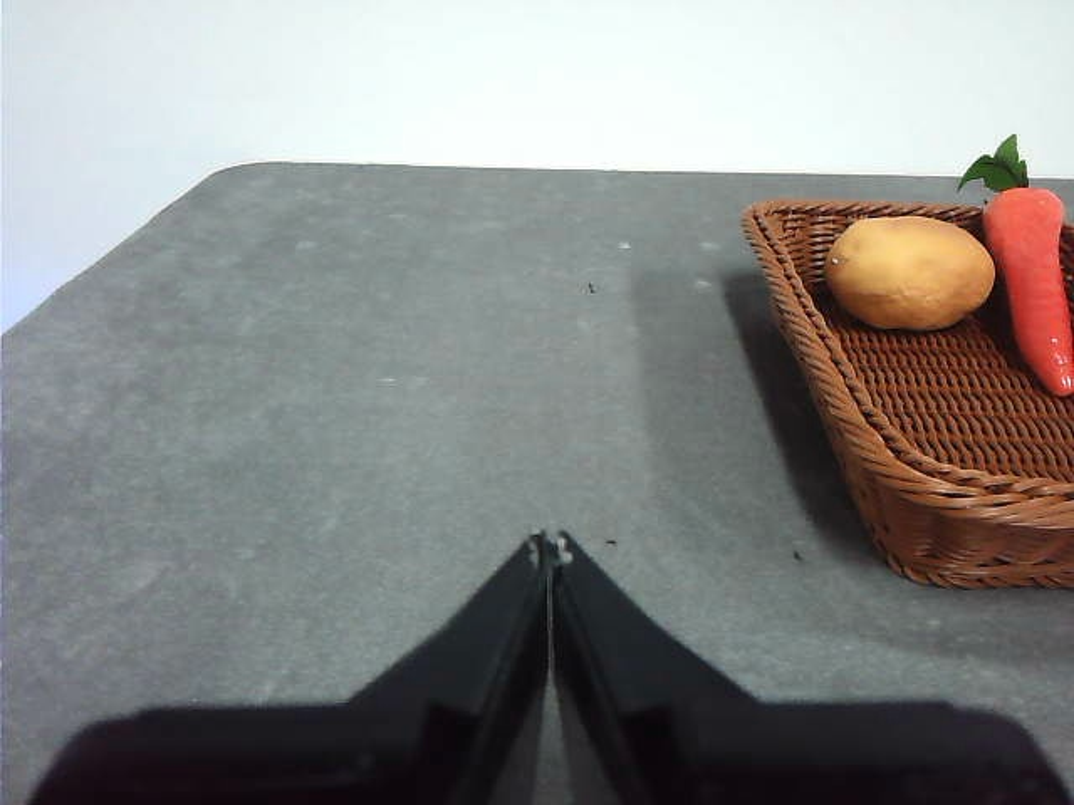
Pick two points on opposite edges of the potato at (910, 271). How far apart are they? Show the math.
Actual size ≈ 6.1 cm
Edges: (910, 217), (910, 329)
Apparent size = 329 − 217 = 112 px
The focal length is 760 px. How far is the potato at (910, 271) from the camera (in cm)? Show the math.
Depth = focal length × actual size / apparent size = 760 × 6.1 / 112 = 41.4 cm
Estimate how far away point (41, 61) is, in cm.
66.6
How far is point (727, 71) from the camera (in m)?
0.67
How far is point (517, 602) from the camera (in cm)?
10.2
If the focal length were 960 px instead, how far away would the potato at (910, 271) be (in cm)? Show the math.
Depth = focal length × actual size / apparent size = 960 × 6.1 / 112 = 52.3 cm
